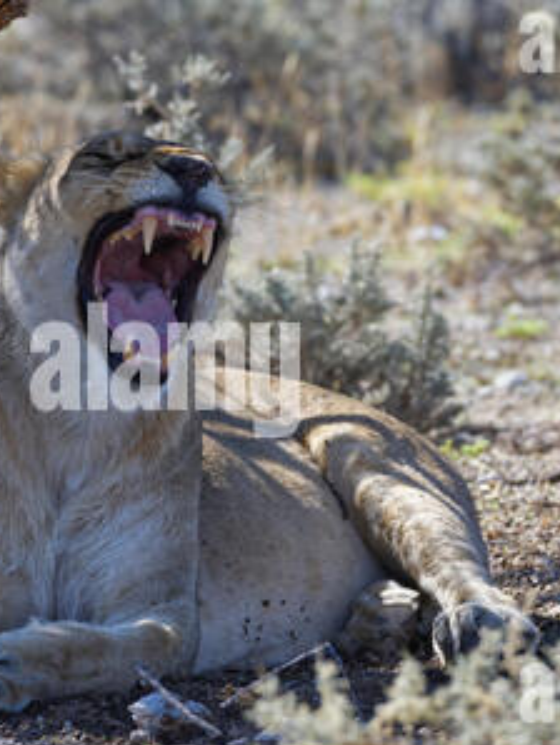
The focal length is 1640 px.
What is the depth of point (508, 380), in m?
9.090
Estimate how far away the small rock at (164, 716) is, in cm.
406.6
